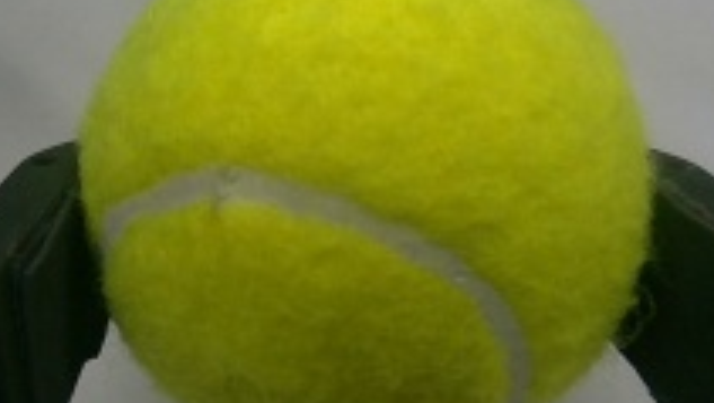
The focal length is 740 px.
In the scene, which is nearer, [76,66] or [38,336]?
[38,336]

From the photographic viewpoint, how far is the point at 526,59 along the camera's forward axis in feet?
0.205

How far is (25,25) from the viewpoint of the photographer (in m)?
0.217

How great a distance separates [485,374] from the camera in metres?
0.067

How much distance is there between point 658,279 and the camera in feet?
0.280

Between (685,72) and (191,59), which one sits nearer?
(191,59)

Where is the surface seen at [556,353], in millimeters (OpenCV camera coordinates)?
(18, 14, 70)

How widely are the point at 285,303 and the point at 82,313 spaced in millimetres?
31

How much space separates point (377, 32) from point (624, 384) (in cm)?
11.9

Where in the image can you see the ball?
(367, 184)

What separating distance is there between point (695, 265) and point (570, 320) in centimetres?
2.0

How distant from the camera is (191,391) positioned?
7.3 centimetres

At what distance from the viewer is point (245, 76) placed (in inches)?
2.36

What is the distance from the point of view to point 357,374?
0.065 m

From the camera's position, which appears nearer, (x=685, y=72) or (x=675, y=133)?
(x=675, y=133)

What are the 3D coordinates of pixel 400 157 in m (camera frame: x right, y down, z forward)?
(0.003, -0.003, 0.058)

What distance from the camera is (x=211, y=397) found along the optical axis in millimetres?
72
